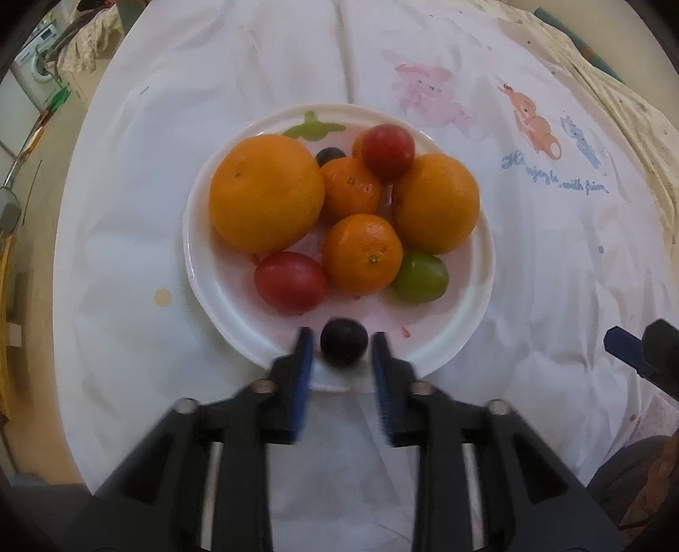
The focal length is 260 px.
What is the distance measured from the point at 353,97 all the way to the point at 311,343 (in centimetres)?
20.7

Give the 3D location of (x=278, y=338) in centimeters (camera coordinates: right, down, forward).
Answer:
(-3.2, 3.4, 12.8)

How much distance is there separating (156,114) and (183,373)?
181 mm

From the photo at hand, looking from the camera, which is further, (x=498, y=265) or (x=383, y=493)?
(x=498, y=265)

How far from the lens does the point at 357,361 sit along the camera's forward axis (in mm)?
121

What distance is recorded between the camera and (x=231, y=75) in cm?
17.5

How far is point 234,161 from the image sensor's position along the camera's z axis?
11.2 cm

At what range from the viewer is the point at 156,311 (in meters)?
0.113

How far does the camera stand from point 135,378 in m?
0.099

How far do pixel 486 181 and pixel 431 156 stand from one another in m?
0.097

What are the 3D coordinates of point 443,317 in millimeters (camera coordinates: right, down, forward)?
(63, 28, 150)

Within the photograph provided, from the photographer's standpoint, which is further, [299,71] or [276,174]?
[299,71]

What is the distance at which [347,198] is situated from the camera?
14.2cm

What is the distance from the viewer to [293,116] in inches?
6.40

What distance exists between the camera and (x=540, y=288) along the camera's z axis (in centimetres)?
17.4

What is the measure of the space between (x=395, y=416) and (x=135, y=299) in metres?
0.137

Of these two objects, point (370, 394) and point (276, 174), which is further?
point (370, 394)

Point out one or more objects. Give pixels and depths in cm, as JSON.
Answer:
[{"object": "dark grape", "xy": [343, 348], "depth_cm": 11.7}, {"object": "white plate", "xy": [221, 306], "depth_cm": 11.8}]
